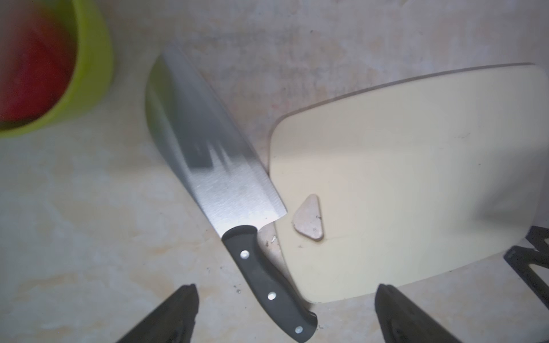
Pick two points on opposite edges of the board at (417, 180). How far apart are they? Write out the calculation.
True span ~ 20.0 cm
Edges: (394, 85), (441, 272)
Span in pixels = sqrt((441 - 394)**2 + (272 - 85)**2) = 193 px
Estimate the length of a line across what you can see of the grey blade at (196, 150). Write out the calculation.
True span ~ 6.2 cm
Edges: (171, 168), (235, 124)
Span in pixels = sqrt((235 - 171)**2 + (168 - 124)**2) = 78 px
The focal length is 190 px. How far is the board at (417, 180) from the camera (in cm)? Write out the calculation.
Distance from the camera = focal length * true span / span in pixels = 190 * 20.0 / 193 = 19.7 cm
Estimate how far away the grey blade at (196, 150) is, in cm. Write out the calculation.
Distance from the camera = focal length * true span / span in pixels = 190 * 6.2 / 78 = 15.1 cm
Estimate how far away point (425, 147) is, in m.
0.179
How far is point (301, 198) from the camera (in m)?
0.176
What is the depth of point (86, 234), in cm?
16.0
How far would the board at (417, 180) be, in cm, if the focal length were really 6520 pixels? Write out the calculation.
Distance from the camera = focal length * true span / span in pixels = 6520 * 20.0 / 193 = 675.6 cm
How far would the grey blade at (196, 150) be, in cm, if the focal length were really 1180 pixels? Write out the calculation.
Distance from the camera = focal length * true span / span in pixels = 1180 * 6.2 / 78 = 93.8 cm
